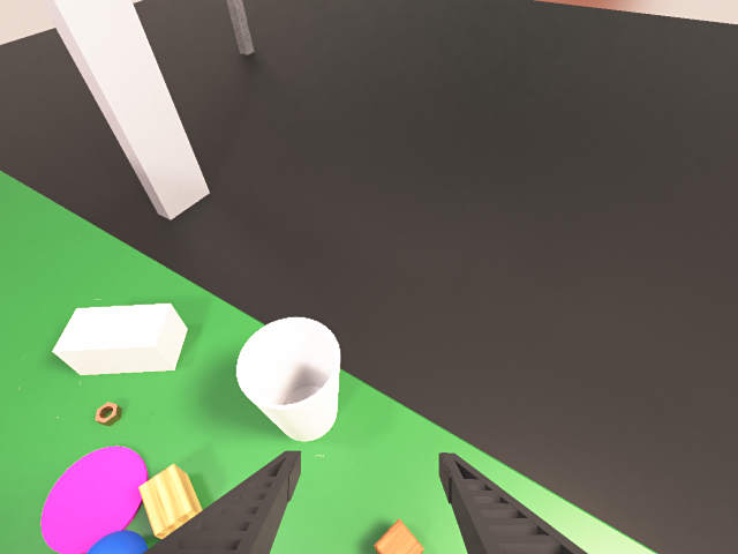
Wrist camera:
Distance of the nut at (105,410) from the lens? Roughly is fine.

0.41m

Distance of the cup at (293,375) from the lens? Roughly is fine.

0.40m

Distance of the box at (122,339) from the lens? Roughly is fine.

0.41m

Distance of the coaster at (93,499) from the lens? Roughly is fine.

0.36m

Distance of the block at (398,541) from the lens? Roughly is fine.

0.31m

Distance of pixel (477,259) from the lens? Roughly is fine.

1.52m

